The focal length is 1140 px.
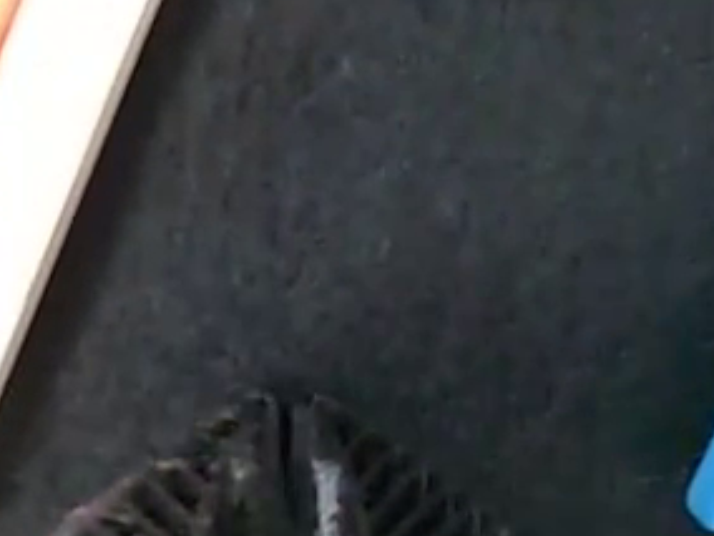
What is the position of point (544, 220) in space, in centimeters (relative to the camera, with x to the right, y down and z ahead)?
(2.0, -0.5, 12.0)

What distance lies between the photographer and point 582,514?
0.129 m

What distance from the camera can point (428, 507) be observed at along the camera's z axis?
110 millimetres

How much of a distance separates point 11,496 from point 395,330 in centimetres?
4.6

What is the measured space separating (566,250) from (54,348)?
0.056 meters

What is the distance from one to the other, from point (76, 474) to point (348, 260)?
0.038m

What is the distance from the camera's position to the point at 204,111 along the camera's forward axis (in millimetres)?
116

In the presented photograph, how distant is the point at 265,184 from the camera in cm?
11.9

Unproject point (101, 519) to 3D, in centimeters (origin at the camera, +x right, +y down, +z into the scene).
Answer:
(-2.4, 2.3, 10.7)

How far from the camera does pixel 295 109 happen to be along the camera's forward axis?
11.7 centimetres

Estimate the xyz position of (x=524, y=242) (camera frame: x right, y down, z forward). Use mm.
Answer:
(18, -3, 121)

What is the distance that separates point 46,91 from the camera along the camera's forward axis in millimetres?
109

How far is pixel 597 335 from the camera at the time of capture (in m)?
0.123

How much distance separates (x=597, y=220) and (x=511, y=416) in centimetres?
2.4

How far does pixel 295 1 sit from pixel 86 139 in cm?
2.5

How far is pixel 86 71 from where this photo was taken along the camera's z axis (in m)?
0.109

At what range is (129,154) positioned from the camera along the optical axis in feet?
0.385

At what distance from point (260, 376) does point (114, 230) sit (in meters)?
0.022
